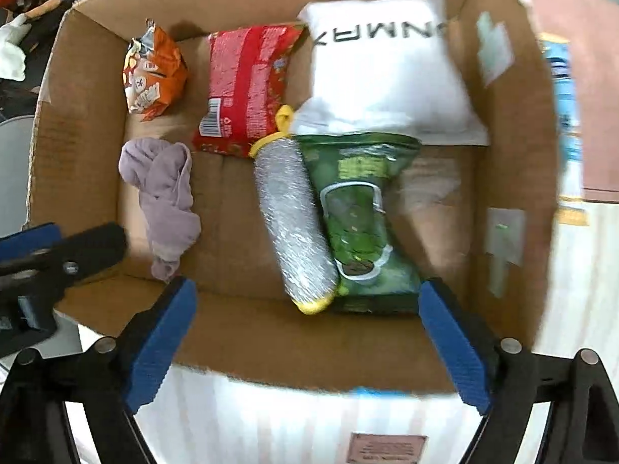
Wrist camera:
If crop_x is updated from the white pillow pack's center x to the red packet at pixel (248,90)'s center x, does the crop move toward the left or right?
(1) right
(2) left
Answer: 2
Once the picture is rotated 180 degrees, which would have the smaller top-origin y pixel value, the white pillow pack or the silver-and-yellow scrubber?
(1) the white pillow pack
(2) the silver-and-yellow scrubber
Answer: 2
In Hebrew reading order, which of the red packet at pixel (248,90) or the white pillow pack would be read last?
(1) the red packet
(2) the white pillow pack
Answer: 1
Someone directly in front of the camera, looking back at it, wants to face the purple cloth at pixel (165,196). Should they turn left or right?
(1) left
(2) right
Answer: 2
